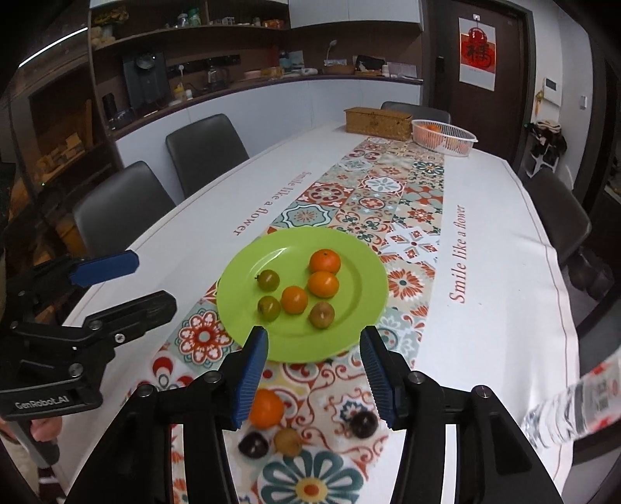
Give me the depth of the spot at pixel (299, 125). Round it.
I'd estimate 63 in.
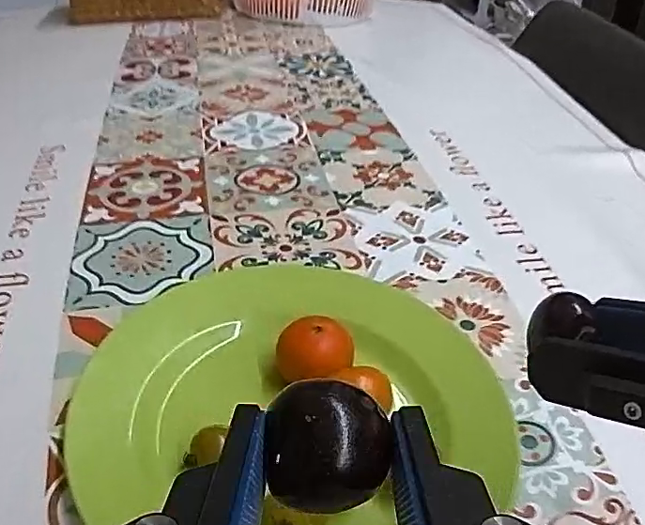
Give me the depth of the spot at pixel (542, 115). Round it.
I'd estimate 26 in.
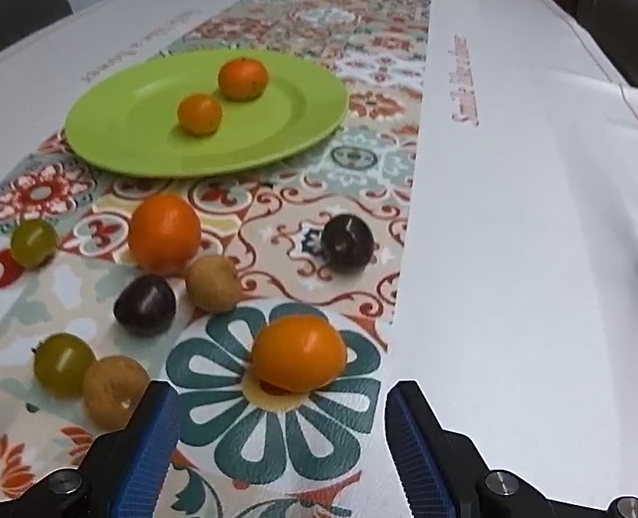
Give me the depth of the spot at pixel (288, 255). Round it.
I'd estimate 10 in.
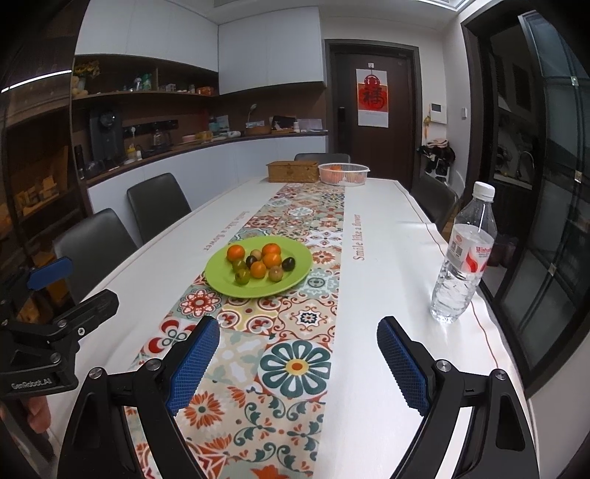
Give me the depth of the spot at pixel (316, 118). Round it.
I'd estimate 78 in.
